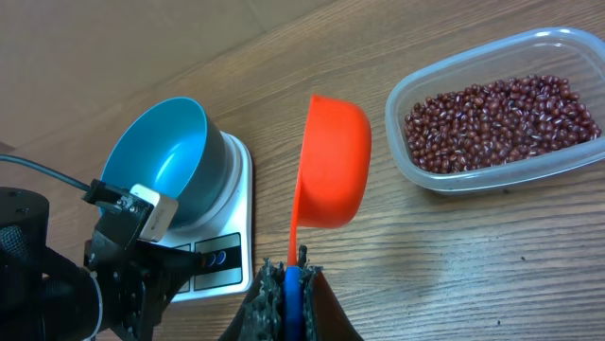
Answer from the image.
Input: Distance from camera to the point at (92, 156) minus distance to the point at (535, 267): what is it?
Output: approx. 39 cm
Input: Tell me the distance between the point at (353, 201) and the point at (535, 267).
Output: approx. 21 cm
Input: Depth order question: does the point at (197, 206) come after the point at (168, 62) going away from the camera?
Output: no
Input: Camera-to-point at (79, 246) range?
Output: approx. 51 cm
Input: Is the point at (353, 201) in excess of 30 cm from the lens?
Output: no
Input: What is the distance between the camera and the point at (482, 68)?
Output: approx. 27 cm
